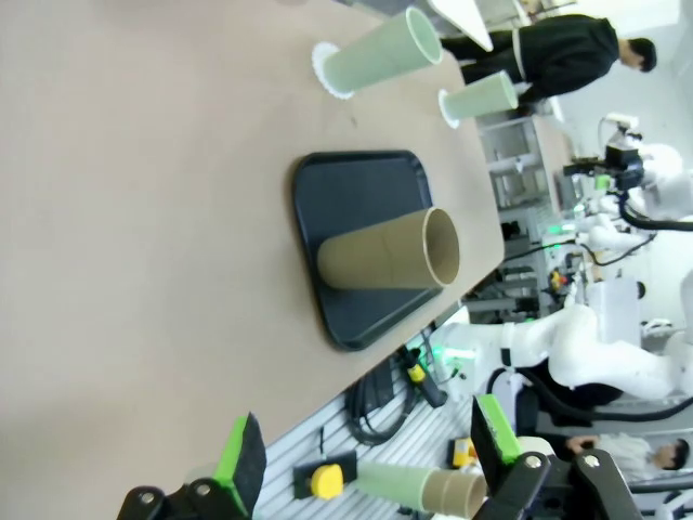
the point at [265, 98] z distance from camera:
18 in.
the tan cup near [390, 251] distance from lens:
16 in.
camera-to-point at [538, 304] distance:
87 in.
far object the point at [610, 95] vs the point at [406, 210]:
The point at [610, 95].
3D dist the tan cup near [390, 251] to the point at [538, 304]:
85 in.
